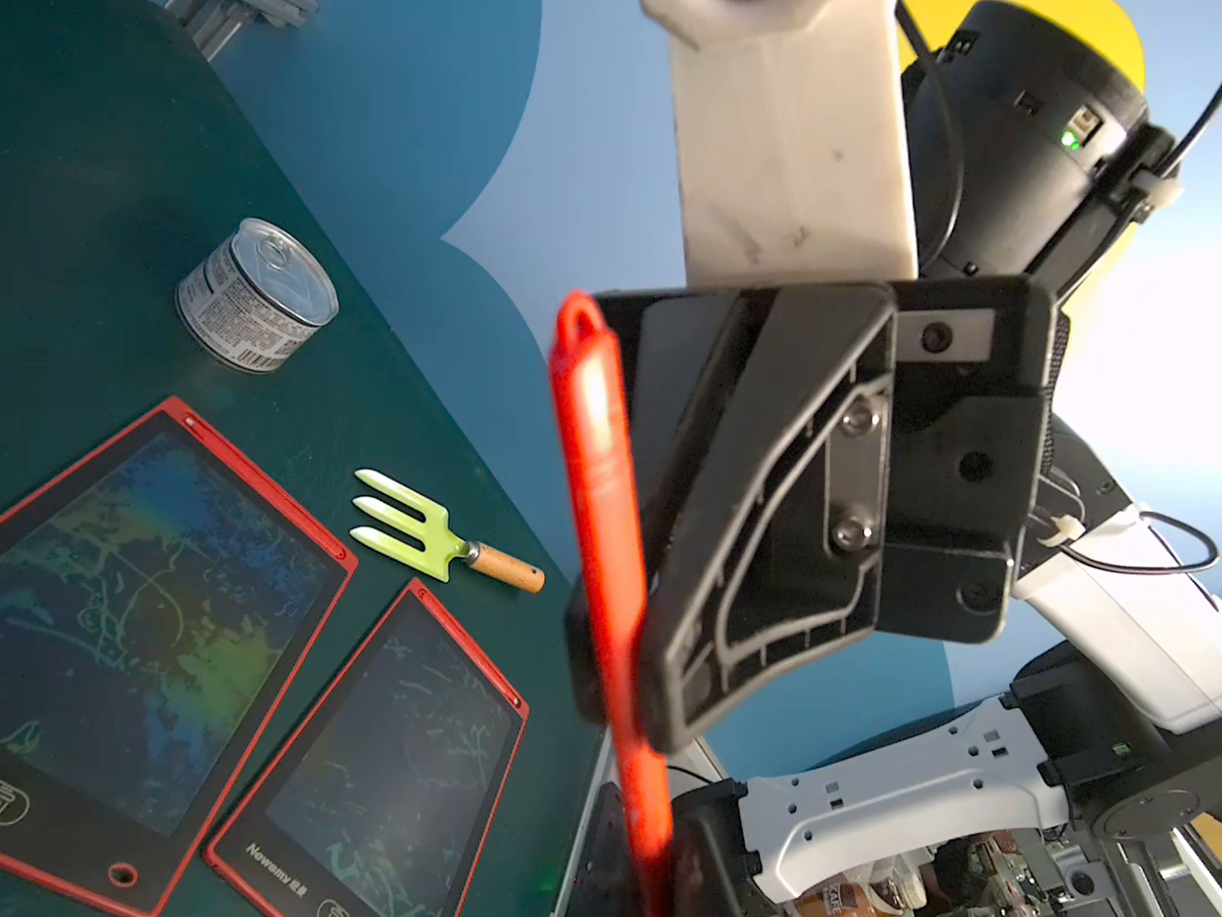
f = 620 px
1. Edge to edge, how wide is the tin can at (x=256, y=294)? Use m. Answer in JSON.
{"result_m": 0.089}
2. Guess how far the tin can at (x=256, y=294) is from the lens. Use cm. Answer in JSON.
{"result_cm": 38.4}
